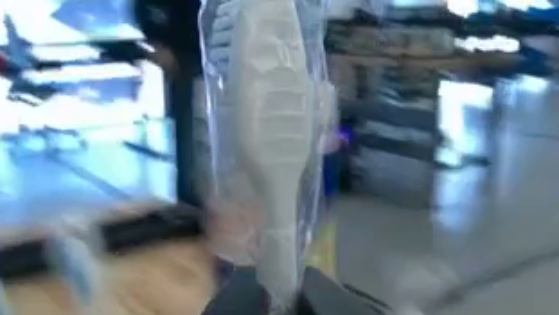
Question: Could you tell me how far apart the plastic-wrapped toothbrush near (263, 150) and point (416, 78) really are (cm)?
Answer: around 358.1 centimeters

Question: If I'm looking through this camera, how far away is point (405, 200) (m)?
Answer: around 3.479 meters

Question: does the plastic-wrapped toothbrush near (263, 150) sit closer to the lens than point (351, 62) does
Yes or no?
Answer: yes

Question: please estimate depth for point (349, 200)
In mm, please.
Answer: around 3445 millimeters

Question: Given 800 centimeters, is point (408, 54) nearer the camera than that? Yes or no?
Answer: yes

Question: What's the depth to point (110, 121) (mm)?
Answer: around 4623 millimeters

